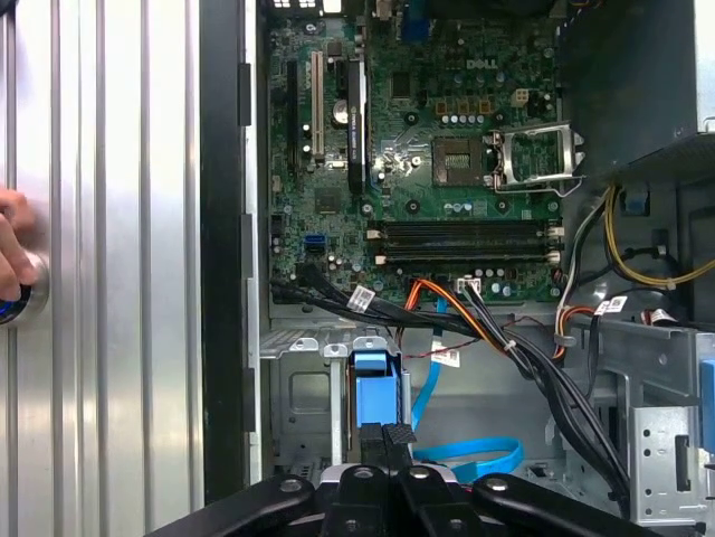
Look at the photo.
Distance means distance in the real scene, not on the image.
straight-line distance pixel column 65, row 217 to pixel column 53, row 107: 9.9 centimeters
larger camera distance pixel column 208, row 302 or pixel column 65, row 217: pixel column 65, row 217
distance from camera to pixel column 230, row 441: 21.3 centimeters
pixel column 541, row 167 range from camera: 37.2 centimeters
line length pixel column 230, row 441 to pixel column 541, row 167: 31.9 centimeters
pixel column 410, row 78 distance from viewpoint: 37.6 centimeters
